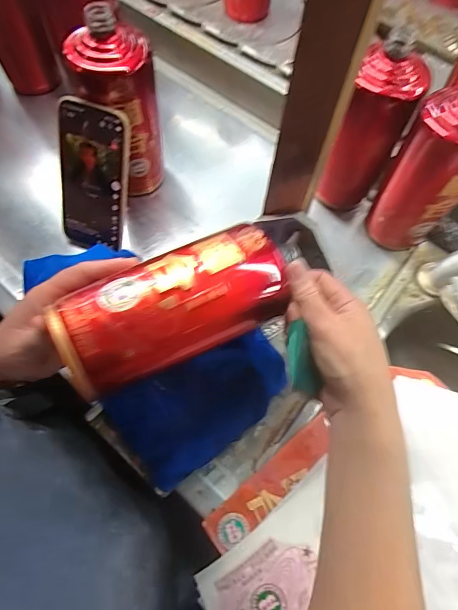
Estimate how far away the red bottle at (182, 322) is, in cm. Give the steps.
Edges: (60, 356), (285, 259)
Physical size parallel to the image plane ≈ 18.1 cm
Apparent size = √((285 - 60)² + (356 - 259)²) = 245 px
Focal length ≈ 380 px
Distance from the camera = focal length × physical size / apparent size = 380 × 18.1 / 245 = 28.1 cm
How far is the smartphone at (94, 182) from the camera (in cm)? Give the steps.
Edges: (89, 102), (89, 247)
Physical size parallel to the image plane ≈ 15.8 cm
Apparent size = 247 - 102 = 145 px
Distance from the camera = focal length × physical size / apparent size = 380 × 15.8 / 145 = 41.4 cm
